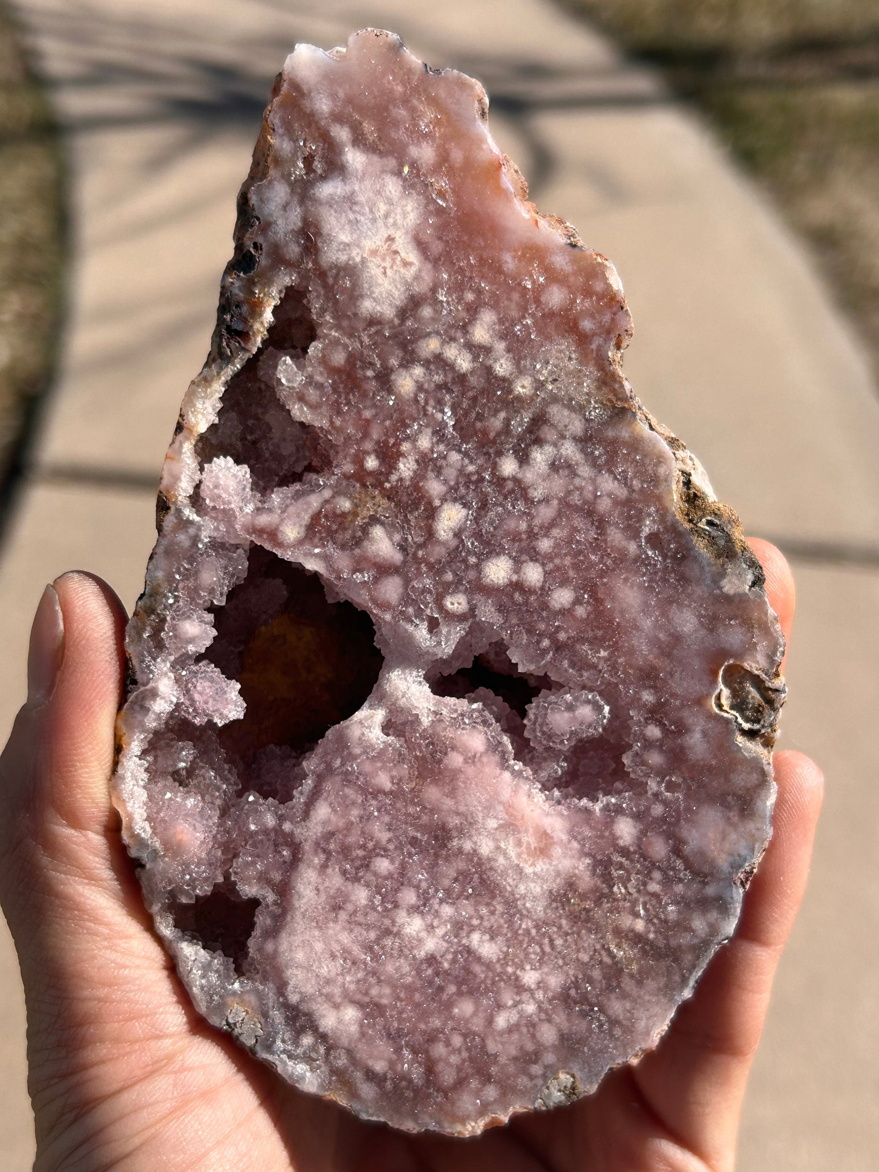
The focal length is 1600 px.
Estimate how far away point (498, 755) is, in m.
0.24
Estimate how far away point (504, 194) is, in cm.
23.5
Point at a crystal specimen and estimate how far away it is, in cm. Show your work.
Position in the image: (435, 637)
Endpoints: (385, 38), (476, 1129)
Apparent span = sqrt((476 - 385)^2 + (1129 - 38)^2) = 1095 px
Physical span ≈ 16.3 cm
Depth = focal length * physical span / apparent span = 1600 * 16.3 / 1095 = 23.8 cm
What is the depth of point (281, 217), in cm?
23.5
